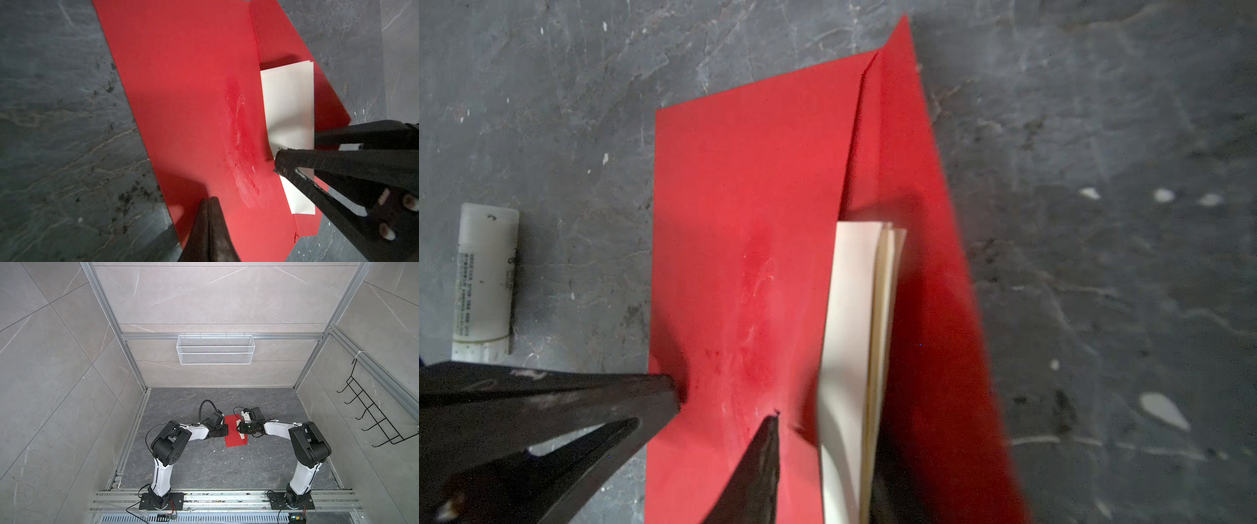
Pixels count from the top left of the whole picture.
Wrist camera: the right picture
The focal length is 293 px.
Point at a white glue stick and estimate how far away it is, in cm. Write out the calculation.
Position in the image: (485, 277)
Endpoints: (481, 342), (490, 206)
Span in pixels = sqrt((490 - 481)**2 + (342 - 206)**2) = 136 px
True span ~ 8.3 cm
Distance from the camera = focal length * true span / span in pixels = 293 * 8.3 / 136 = 17.9 cm
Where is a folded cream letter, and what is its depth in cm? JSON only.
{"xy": [857, 316], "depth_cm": 8.6}
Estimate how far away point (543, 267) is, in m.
0.189
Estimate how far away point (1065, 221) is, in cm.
7.6
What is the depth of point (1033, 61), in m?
0.080
